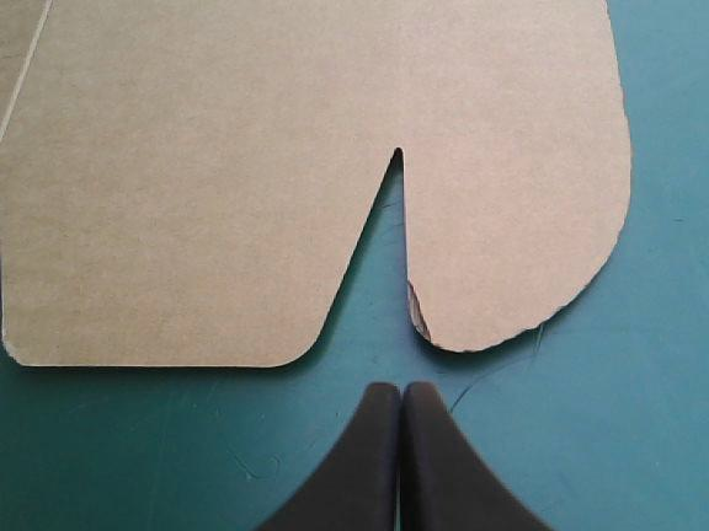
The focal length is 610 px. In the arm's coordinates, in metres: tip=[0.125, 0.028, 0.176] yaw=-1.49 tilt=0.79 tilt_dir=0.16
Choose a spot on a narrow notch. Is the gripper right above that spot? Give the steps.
Narrow notch: at (399, 154)
Where the gripper would land: (413, 472)
Gap right in the image: about -0.006 m
Gap up in the image: about 0.128 m
Image right, in the arm's axes = (cos(yaw), sin(yaw)) = (cos(-1.49), sin(-1.49)) = (0.081, -0.997)
Image up, in the arm's axes = (-sin(yaw), cos(yaw)) = (0.997, 0.081)
Move = gap right * image right + gap up * image up = -0.006 * (0.081, -0.997) + 0.128 * (0.997, 0.081) = (0.127, 0.016) m
New position = tip + move = (0.125, 0.028) + (0.127, 0.016) = (0.252, 0.044) m
Distance to move = sqrt(0.127^2 + 0.016^2) = 0.128 m
Lined up (within 0.02 m)? 0.128 >= 0.02, so no
